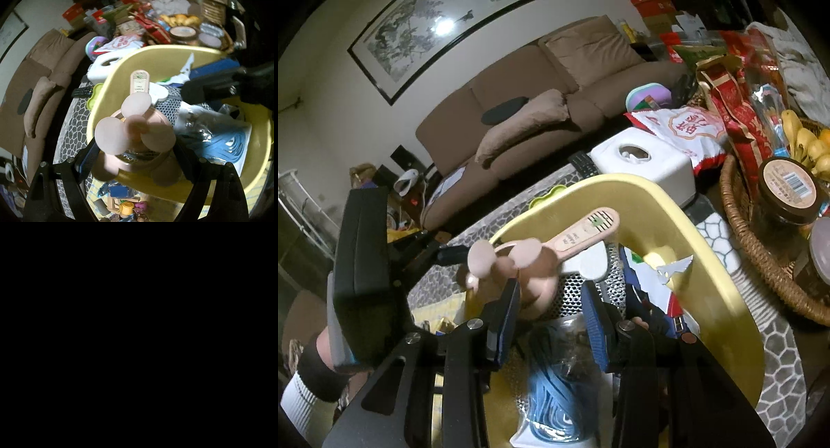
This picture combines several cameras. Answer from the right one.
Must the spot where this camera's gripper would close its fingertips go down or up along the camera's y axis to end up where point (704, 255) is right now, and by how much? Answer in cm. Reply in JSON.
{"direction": "up", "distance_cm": 2.1}

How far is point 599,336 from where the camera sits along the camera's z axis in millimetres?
80

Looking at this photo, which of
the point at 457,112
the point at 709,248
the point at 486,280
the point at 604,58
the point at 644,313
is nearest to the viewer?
the point at 709,248

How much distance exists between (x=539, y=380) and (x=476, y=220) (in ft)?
3.80

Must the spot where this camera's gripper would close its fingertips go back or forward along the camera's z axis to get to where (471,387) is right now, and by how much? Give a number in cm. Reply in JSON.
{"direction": "back", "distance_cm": 8.2}

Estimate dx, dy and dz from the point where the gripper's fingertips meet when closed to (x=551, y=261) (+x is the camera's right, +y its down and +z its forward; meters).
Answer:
(0.000, -0.010, 0.049)

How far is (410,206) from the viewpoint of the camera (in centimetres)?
117.5

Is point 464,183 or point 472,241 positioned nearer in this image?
point 472,241

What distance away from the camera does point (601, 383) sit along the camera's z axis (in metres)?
0.12

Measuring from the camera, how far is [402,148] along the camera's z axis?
1397mm

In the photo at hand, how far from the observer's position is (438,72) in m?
1.18

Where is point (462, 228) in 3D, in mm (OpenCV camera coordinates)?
(-535, -3, 1238)

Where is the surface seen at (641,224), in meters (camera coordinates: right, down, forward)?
(0.094, -0.005, 0.204)

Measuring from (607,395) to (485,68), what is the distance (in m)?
1.85

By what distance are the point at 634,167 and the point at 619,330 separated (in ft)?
0.85

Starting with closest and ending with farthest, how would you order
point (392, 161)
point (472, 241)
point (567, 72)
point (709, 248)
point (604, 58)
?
point (709, 248), point (472, 241), point (604, 58), point (567, 72), point (392, 161)

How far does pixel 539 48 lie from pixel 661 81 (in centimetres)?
89.3

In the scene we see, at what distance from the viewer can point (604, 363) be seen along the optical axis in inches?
2.69

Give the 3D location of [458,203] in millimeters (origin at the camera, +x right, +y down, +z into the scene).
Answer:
(-501, -145, 1099)

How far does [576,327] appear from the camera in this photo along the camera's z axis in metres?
0.16

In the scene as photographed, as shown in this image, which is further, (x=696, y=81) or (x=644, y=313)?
(x=696, y=81)

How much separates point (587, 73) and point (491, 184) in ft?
3.17

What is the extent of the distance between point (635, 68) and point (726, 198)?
4.134 ft

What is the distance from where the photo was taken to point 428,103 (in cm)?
131.7

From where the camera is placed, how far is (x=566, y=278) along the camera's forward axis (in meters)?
0.18

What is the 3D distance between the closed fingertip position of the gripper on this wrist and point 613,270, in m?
0.07
